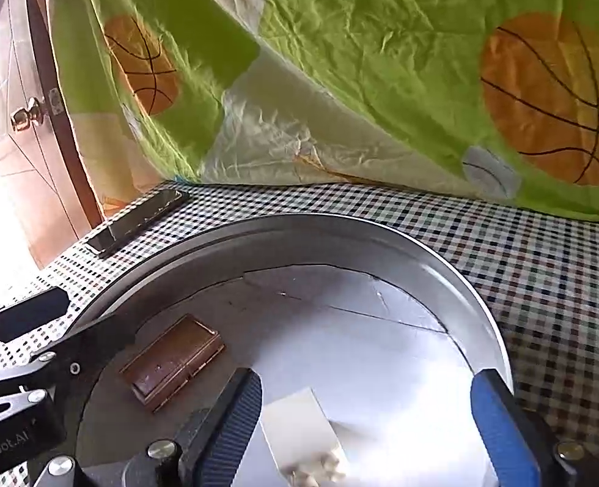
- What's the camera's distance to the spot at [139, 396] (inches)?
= 8.5
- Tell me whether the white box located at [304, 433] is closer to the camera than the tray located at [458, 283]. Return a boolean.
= true
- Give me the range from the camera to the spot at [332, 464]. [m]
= 0.151
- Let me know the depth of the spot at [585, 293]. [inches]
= 9.3
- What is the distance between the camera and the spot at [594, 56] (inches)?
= 8.3
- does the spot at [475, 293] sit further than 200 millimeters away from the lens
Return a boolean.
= false
